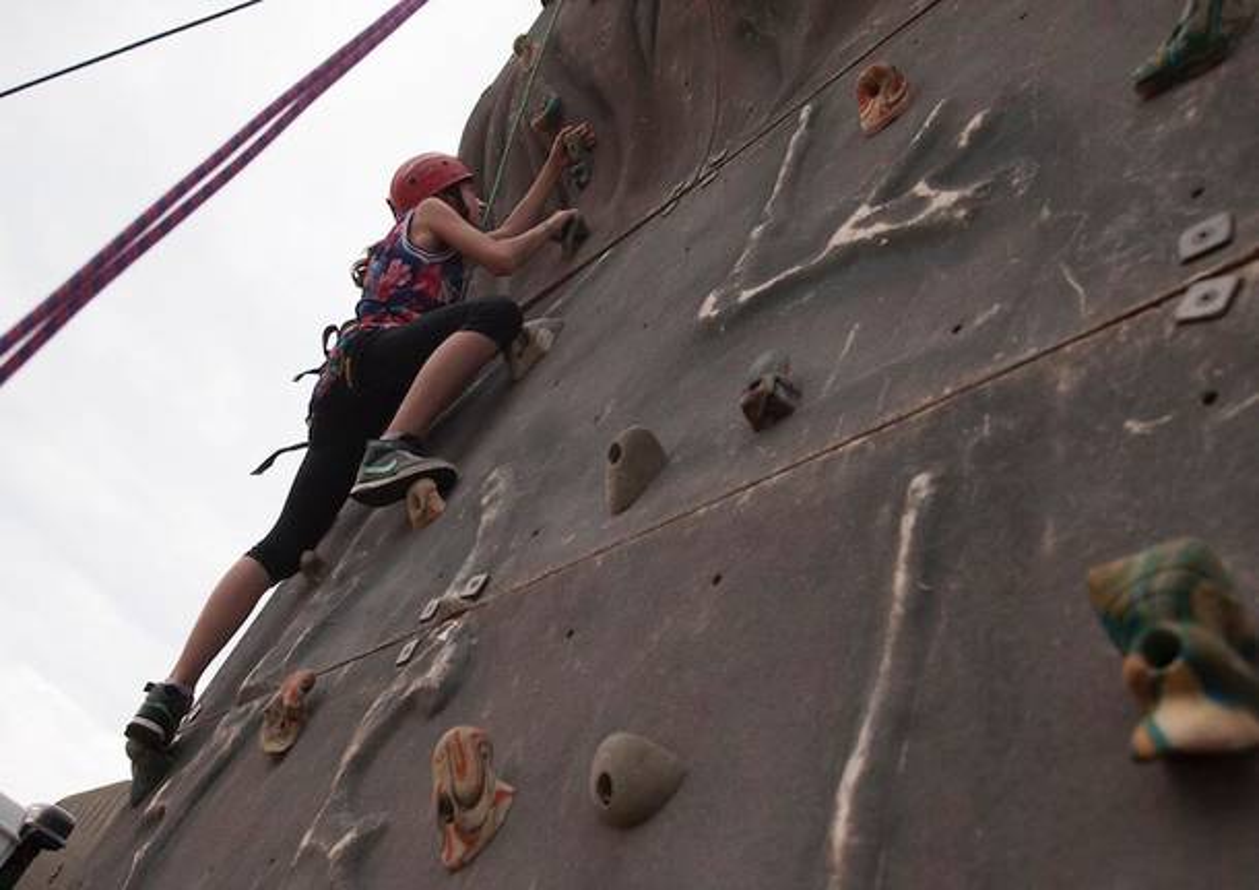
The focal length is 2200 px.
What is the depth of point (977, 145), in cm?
370.1
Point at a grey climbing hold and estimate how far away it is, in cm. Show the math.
Position in the image: (632, 779)
Edge pixels: (599, 810), (665, 748)
Size in pixels = sqrt((665 - 599)^2 + (810 - 748)^2) = 91 px
Physical size ≈ 13.1 cm
Depth = focal length * physical size / size in pixels = 2200 * 13.1 / 91 = 316.7 cm
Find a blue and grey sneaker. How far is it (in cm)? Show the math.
Position in the image: (399, 471)
Edge pixels: (356, 482), (453, 465)
Size in pixels = sqrt((453 - 356)^2 + (482 - 465)^2) = 98 px
Physical size ≈ 21.7 cm
Depth = focal length * physical size / size in pixels = 2200 * 21.7 / 98 = 487.1 cm
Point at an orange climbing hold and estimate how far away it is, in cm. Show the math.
Position in the image: (467, 796)
Edge pixels: (467, 727), (467, 862)
Size in pixels = 862 - 727 = 135 px
Physical size ≈ 21.5 cm
Depth = focal length * physical size / size in pixels = 2200 * 21.5 / 135 = 350.4 cm
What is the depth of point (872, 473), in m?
3.273
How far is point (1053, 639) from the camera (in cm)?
283.6
